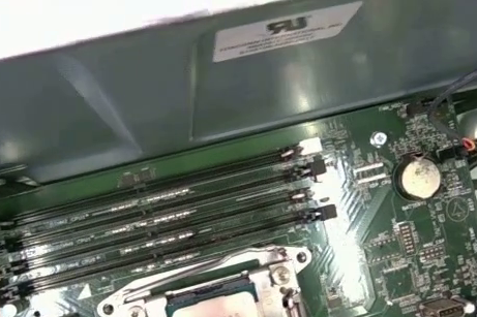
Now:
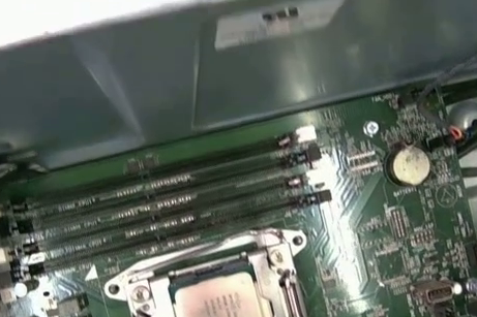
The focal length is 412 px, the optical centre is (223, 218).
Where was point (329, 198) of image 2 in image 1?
[334, 213]
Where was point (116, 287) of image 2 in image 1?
[110, 307]
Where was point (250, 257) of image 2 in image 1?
[252, 275]
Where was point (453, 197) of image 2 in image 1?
[465, 211]
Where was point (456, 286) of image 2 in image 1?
[468, 305]
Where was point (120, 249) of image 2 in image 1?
[115, 267]
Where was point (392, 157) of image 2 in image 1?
[401, 169]
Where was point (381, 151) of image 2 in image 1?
[389, 163]
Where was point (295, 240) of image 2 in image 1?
[299, 256]
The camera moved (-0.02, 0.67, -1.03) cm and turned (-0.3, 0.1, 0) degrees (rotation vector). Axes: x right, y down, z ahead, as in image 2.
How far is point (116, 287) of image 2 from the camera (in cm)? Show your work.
Match in image 1: (110, 307)
Lens distortion: small
Without the rotation = (110, 307) rotated by (0.3, -0.1, 0) degrees = (109, 305)
Disparity in y = 305 - 287 = 18 px
Pixels from centre = 305 - 218 = 87 px
Depth = (focal length * move down - pixels from centre * move ahead) / disparity = (412 * 0.67 - 87 * (-1.03)) / 18 = (276.04 - (-89.61)) / 18 = 365.65 / 18 = 20.3 cm
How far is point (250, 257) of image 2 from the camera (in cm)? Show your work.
Match in image 1: (252, 275)
Lens distortion: small
Without the rotation = (252, 275) rotated by (0.3, -0.1, 0) degrees = (251, 273)
Disparity in y = 273 - 257 = 16 px
Pixels from centre = 273 - 218 = 55 px
Depth = (focal length * move down - pixels from centre * move ahead) / disparity = (412 * 0.67 - 55 * (-1.03)) / 16 = (276.04 - (-56.65)) / 16 = 332.69 / 16 = 20.8 cm
